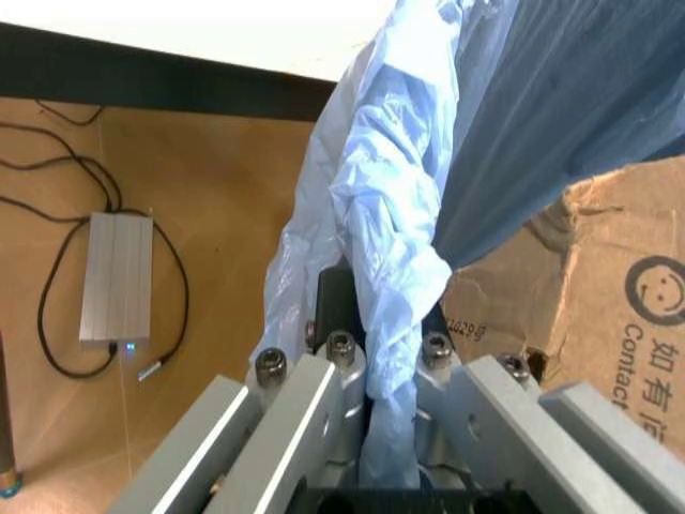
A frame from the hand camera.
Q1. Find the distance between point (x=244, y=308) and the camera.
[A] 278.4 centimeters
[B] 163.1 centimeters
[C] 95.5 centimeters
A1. C

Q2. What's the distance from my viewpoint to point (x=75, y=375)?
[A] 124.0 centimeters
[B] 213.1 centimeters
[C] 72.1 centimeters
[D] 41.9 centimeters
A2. C

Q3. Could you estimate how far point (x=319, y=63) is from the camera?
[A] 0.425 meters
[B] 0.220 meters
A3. B

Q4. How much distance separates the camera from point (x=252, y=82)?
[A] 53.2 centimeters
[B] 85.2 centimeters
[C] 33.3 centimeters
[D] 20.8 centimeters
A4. D

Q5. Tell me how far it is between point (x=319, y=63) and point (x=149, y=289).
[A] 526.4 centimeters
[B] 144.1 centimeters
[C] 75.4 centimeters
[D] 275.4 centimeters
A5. C

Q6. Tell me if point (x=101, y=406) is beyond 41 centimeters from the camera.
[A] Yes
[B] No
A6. A

